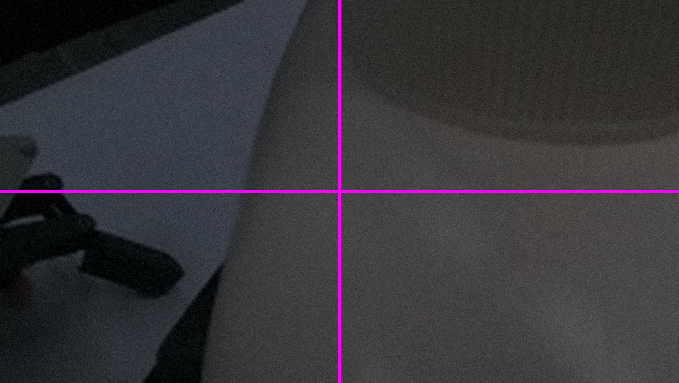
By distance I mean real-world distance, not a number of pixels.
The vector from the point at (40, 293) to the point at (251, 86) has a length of 0.165 m.
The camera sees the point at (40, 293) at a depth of 0.358 m.
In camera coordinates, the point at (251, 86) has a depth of 0.438 m.
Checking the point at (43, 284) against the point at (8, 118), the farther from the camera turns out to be the point at (8, 118).
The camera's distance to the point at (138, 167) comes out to 0.405 m.
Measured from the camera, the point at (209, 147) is 0.408 m away.
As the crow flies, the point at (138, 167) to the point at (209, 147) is 0.039 m.
